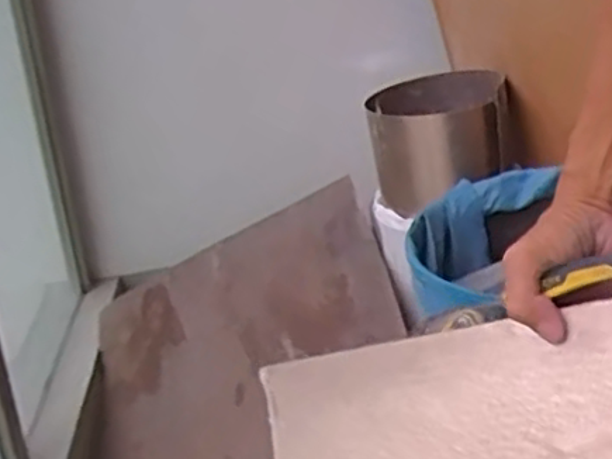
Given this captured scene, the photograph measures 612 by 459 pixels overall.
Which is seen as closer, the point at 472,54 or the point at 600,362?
the point at 600,362

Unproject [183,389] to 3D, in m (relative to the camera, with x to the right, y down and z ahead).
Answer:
(-0.214, 0.285, 1.575)

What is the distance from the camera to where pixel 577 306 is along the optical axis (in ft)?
1.549

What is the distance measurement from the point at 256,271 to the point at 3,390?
1.577 feet

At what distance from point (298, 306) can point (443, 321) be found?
1.025 m

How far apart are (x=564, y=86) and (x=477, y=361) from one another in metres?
0.992

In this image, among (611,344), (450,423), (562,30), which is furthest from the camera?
(562,30)

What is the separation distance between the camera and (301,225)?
164.5 cm

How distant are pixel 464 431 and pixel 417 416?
0.109 feet

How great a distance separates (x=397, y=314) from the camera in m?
1.498

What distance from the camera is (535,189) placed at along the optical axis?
118.4cm

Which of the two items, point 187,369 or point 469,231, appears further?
point 187,369

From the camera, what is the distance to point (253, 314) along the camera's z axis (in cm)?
159.5

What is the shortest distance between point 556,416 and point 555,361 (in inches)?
1.22

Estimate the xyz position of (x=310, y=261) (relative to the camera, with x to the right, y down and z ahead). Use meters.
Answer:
(0.011, 0.059, 1.591)

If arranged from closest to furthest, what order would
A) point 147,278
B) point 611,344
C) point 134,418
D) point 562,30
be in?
point 611,344
point 562,30
point 134,418
point 147,278

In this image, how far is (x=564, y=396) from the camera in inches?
18.41

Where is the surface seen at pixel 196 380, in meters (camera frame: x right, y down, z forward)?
(-0.192, 0.271, 1.573)

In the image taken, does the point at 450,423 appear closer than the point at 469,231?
Yes

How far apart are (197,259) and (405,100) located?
0.532 meters

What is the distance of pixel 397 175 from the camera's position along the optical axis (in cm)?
144.1

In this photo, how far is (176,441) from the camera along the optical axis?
1.481 meters

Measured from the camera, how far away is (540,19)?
1371mm
